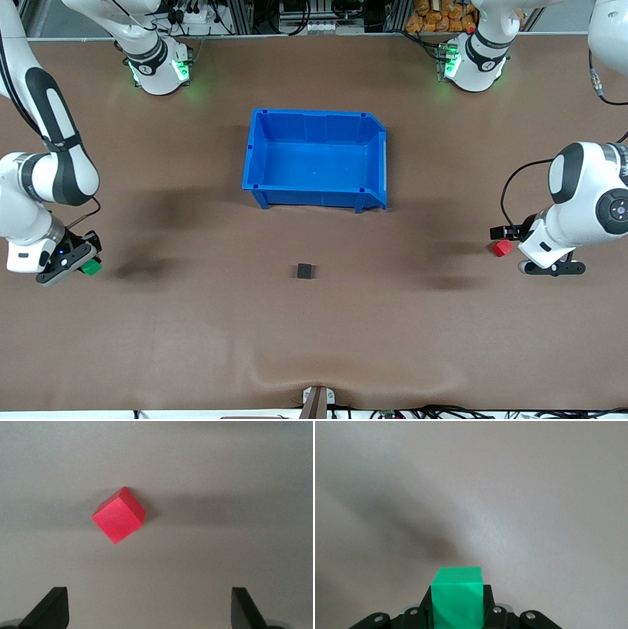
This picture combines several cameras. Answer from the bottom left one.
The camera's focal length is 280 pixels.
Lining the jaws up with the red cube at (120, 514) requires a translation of 3 cm left and 4 cm up.
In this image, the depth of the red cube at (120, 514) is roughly 24 cm.
